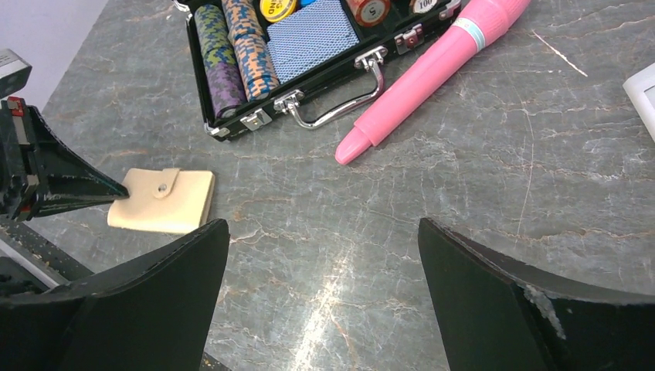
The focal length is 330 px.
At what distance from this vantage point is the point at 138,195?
380 mm

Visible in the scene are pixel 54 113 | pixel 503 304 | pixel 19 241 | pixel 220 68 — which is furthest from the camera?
pixel 54 113

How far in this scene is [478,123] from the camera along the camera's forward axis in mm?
309

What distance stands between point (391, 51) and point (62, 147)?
348 mm

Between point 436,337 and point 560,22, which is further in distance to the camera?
point 560,22

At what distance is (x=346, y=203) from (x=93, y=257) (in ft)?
1.123

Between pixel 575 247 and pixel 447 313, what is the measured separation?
20.5cm

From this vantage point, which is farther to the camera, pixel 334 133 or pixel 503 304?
pixel 334 133

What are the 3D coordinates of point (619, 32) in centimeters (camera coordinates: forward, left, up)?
(29.2, -25.9, 13.6)

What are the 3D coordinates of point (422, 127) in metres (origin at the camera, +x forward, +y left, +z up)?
(0.327, -0.095, 0.058)

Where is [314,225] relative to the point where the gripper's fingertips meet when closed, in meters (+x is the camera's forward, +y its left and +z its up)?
(0.184, 0.010, -0.021)

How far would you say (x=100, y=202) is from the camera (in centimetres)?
35.4

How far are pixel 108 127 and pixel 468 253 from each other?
0.554 metres

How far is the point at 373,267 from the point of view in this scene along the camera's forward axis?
0.990 ft

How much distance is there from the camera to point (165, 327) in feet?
0.298

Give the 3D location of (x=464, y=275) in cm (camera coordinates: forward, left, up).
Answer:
(10.1, -4.2, -2.7)

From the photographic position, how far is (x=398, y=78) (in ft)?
1.152

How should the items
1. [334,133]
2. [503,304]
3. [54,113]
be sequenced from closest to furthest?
[503,304] → [334,133] → [54,113]

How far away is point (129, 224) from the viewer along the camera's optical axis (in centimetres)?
37.0

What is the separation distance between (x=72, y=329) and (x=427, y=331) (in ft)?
0.870

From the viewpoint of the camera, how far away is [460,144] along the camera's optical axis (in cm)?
30.9

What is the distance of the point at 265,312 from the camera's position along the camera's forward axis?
323 millimetres

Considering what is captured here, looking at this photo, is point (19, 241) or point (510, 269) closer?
point (510, 269)

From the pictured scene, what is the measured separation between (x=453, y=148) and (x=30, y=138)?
1.280ft

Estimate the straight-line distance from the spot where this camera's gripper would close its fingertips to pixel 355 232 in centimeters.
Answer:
17.2

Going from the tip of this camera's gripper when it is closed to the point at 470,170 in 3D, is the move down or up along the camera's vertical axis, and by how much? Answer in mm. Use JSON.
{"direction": "up", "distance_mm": 32}

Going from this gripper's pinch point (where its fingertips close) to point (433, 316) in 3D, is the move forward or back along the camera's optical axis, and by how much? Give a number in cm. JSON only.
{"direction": "forward", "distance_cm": 12.4}
